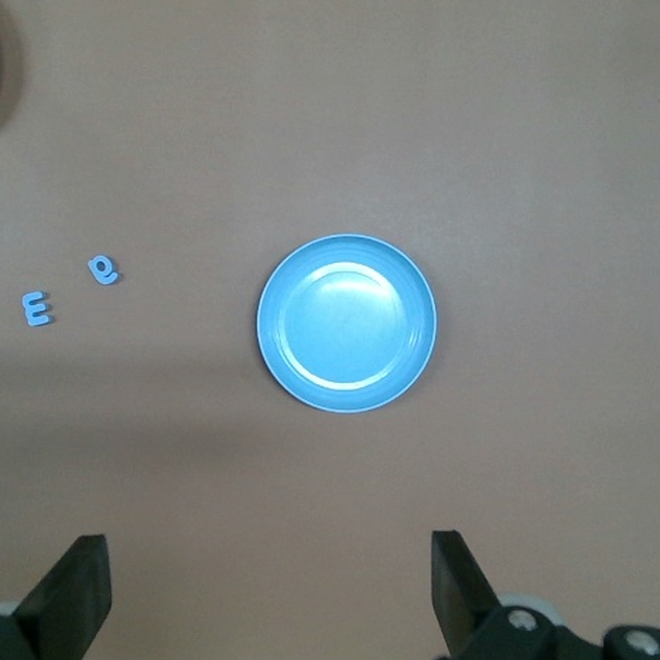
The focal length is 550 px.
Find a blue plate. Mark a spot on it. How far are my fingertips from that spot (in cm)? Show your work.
Where the fingertips would meet: pixel (272, 540), depth ≈ 16.4 cm
Blue plate: pixel (348, 314), depth ≈ 62.0 cm
Forward = object depth - fingertip depth = 62.0 - 16.4 = 45.6 cm
Right of the fingertips ≈ 5.6 cm
Down from the fingertips ≈ -9.0 cm
Total distance = √(forward² + right² + down²) = √(45.6² + 5.6² + (-9.0)²) = 46.8 cm
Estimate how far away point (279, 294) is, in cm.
61.0
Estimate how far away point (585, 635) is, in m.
0.67
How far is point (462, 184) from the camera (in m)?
0.61
